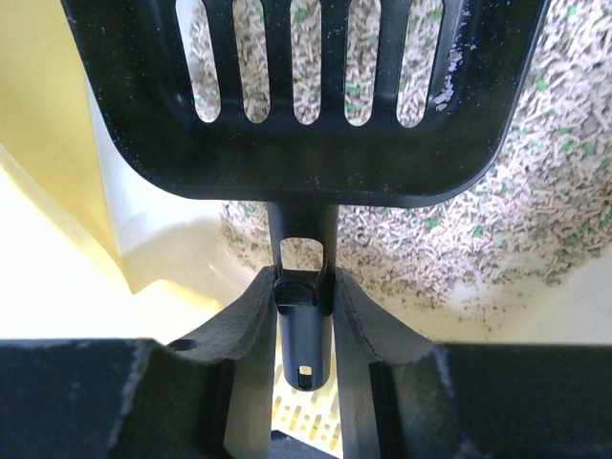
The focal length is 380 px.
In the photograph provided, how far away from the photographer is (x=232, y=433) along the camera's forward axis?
0.216 ft

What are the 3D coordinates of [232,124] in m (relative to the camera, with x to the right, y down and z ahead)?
(-0.026, -0.036, 0.124)

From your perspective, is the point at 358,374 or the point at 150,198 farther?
the point at 150,198

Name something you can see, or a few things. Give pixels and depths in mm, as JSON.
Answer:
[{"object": "litter", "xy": [535, 211], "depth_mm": 188}, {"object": "black slotted scoop", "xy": [306, 143], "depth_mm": 122}]

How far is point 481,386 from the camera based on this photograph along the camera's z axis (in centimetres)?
3.2

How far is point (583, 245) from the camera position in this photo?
0.195 metres

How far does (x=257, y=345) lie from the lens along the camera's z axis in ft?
0.272

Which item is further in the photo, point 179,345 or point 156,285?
point 156,285

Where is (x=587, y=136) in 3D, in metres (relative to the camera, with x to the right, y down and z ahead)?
(0.117, -0.040, 0.156)

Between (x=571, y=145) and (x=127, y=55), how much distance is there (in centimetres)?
17.4

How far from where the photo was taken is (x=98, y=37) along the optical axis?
9.1 centimetres

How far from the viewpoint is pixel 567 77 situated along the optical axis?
5.68 inches

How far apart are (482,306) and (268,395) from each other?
0.185 metres

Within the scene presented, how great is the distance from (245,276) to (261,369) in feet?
0.724

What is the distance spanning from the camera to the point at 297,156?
0.118m

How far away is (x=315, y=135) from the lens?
12.4 cm

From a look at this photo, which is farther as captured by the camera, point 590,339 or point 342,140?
point 590,339

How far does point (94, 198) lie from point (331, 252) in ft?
0.377
